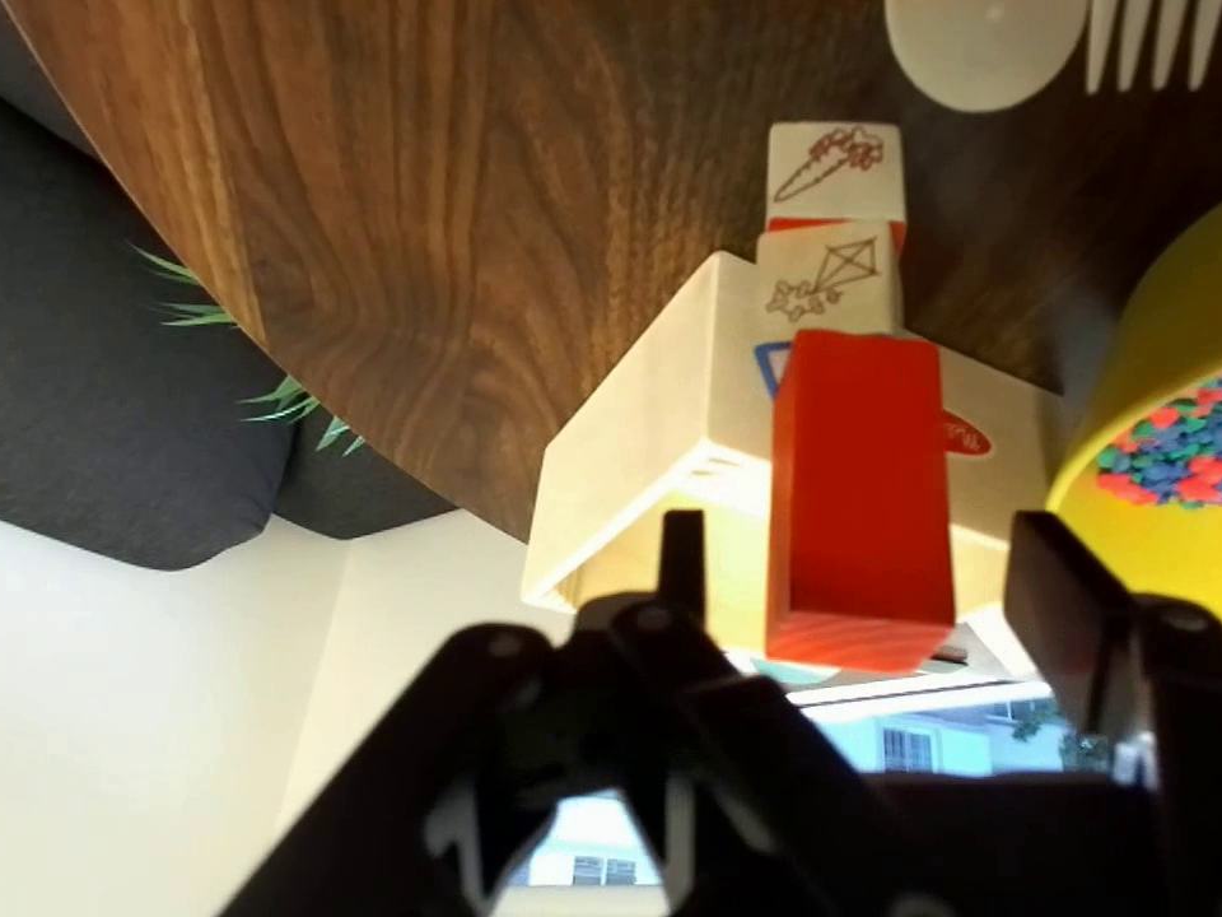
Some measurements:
Does a 1.5cm opening suffice to grasp the white block at (x=834, y=157) across its width? (Y/N) N.
If you measured from the camera, would the white block at (x=834, y=157) or the orange block at (x=862, y=596) be closer? Answer in a sentence. Between the white block at (x=834, y=157) and the orange block at (x=862, y=596), the one that comes first in depth is the orange block.
The white block at (x=834, y=157) to the orange block at (x=862, y=596), how far? Answer in a sentence. distance from the white block at (x=834, y=157) to the orange block at (x=862, y=596) is roughly 10.5cm
